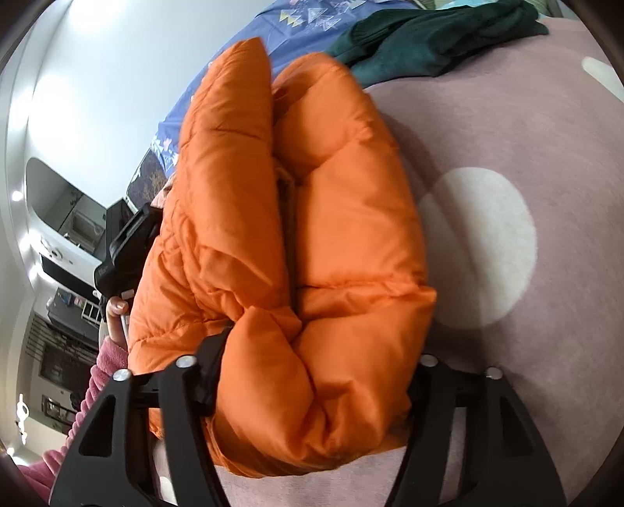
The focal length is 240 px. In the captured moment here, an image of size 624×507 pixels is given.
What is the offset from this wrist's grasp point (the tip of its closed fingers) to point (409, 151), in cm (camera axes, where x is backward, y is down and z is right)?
(0.0, -10.0, 6.1)

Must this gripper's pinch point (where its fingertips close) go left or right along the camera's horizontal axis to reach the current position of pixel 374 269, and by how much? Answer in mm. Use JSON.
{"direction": "right", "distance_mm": 20}

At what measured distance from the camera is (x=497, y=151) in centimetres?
8.4

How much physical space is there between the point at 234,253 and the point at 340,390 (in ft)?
0.18

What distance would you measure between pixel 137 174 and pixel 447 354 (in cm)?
171.3

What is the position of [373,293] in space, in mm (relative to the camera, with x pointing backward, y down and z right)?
(-75, 13, 21)

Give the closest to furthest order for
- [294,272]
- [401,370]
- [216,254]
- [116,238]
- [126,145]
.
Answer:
[401,370]
[216,254]
[294,272]
[116,238]
[126,145]

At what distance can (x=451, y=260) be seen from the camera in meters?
0.09

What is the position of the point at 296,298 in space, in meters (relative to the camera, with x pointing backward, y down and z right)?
(-0.097, 0.018, -0.005)

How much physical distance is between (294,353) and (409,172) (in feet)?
0.37

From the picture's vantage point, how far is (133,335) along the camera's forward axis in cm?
11.6

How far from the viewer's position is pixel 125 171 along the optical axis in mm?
1240

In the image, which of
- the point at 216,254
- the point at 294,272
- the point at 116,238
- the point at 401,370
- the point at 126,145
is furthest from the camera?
the point at 126,145

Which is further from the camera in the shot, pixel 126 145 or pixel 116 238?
pixel 126 145

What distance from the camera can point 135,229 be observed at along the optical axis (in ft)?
0.69

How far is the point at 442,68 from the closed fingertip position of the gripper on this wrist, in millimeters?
223

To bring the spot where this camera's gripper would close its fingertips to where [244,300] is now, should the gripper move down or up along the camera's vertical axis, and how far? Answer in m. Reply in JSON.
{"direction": "up", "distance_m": 0.020}

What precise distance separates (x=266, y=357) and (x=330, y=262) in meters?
0.04

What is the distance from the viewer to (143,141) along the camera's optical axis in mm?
1096

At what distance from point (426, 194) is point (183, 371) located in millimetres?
132

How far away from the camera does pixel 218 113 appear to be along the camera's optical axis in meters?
0.09

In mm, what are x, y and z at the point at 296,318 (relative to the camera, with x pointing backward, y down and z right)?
(-88, 24, -5)

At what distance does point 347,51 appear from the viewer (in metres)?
0.24

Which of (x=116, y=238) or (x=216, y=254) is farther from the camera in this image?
(x=116, y=238)

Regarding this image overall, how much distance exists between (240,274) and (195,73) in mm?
1316

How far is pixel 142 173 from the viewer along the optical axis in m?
1.20

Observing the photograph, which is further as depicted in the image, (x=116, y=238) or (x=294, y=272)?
(x=116, y=238)
